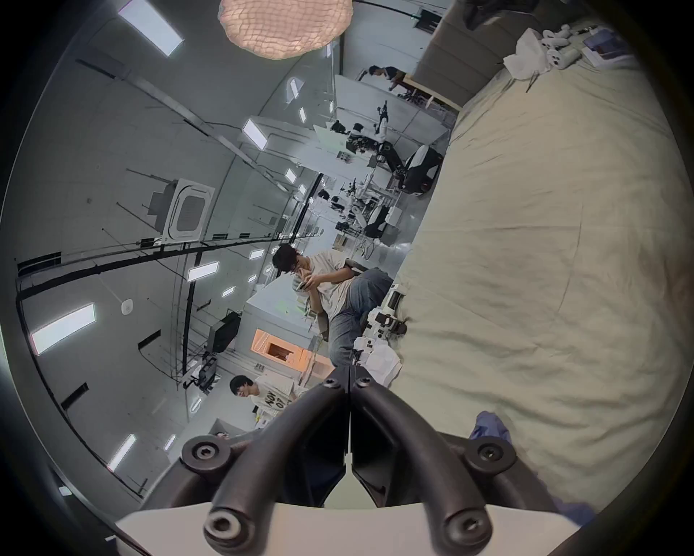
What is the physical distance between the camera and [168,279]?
3917 mm

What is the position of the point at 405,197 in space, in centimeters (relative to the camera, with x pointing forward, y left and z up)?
(338.5, -102.5, 145.0)

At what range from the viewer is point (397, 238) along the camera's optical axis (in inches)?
119.74

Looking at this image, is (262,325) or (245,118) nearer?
(245,118)

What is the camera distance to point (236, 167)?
5242mm

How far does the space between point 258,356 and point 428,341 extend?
780.5 cm

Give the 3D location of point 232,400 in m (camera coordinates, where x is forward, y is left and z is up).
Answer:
(5.495, 3.948, -4.192)

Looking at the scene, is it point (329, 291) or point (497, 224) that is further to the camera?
point (329, 291)

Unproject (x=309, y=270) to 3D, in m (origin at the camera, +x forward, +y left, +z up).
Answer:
(1.574, 0.297, 0.064)

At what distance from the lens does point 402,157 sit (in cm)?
367.4

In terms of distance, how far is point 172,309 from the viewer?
4.366m

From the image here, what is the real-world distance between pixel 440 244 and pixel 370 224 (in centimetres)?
339.5

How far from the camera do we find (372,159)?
3.111 metres

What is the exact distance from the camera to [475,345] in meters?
0.354

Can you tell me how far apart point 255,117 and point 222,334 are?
23.492 feet

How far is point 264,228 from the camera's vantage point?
7.785 m

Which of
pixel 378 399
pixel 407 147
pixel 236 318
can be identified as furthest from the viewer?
pixel 236 318

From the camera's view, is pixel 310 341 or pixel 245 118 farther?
pixel 310 341

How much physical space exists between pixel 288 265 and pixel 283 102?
22.802ft

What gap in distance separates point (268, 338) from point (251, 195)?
16.997 ft

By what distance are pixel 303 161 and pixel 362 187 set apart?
271.1 centimetres

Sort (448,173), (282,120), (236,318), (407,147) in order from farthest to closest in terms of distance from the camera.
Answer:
(236,318) > (282,120) > (407,147) > (448,173)

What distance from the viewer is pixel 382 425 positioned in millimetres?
66
